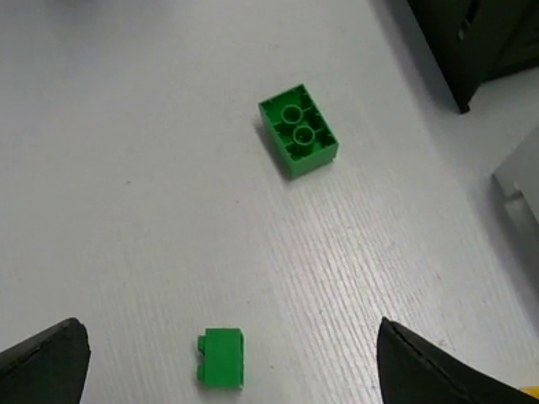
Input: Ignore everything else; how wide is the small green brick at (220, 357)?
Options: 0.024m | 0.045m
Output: 0.024m
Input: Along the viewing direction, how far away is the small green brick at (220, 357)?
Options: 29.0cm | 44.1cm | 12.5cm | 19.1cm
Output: 29.0cm
